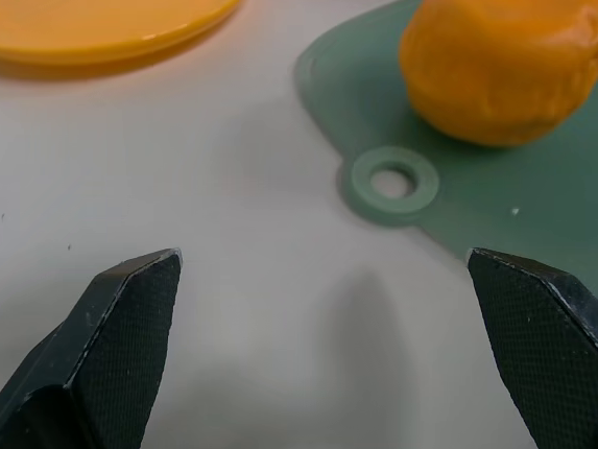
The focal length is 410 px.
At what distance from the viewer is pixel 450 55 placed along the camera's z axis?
143 mm

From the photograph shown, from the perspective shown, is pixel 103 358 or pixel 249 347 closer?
pixel 103 358

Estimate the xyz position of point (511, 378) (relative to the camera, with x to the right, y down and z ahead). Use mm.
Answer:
(43, 31, 83)

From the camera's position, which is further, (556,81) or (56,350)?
(556,81)

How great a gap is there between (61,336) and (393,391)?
90 mm

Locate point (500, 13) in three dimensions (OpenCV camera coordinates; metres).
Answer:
(0.066, -0.070, 0.136)

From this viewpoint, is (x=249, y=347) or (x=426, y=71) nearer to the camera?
(x=249, y=347)

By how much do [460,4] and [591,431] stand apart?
0.129 m

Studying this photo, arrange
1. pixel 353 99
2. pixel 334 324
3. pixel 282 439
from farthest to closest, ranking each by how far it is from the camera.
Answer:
1. pixel 353 99
2. pixel 334 324
3. pixel 282 439

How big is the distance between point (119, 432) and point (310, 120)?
0.151 m

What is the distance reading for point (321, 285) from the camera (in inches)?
5.45

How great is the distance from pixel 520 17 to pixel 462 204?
0.065 meters

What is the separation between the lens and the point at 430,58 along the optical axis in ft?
0.490

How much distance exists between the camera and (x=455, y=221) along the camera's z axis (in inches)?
5.99

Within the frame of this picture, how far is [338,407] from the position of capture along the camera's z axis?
11.5cm

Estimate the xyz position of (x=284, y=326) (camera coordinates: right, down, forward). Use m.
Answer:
(-0.005, 0.032, 0.129)

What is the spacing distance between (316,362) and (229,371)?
0.085 ft

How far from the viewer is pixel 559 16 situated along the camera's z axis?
0.136 metres

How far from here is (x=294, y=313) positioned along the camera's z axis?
0.132 metres

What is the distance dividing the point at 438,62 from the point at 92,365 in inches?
5.62

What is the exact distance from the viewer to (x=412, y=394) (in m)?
0.117

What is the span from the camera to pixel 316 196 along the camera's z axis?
0.529 feet

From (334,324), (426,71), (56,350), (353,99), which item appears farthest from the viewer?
(353,99)
